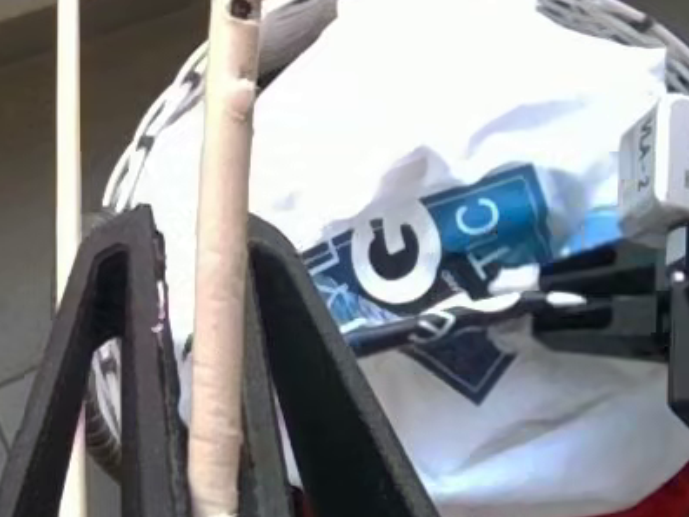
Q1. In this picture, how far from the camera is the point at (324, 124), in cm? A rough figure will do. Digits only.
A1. 50

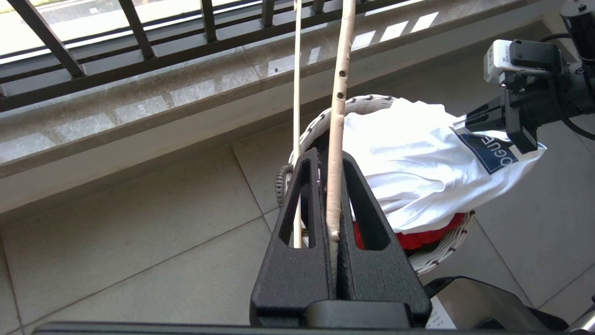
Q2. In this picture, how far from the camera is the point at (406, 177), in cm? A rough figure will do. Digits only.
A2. 47

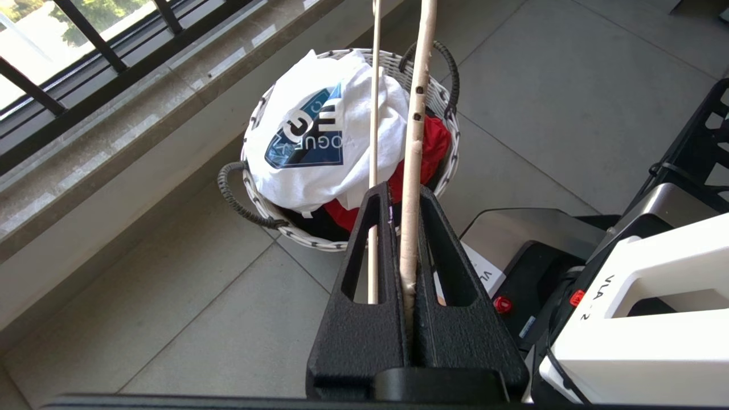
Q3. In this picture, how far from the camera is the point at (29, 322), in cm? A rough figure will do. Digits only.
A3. 81

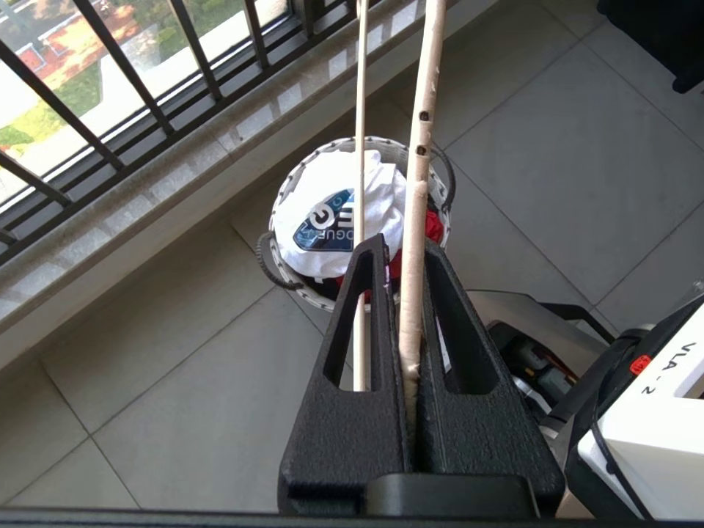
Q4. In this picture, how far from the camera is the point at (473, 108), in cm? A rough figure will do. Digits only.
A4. 142

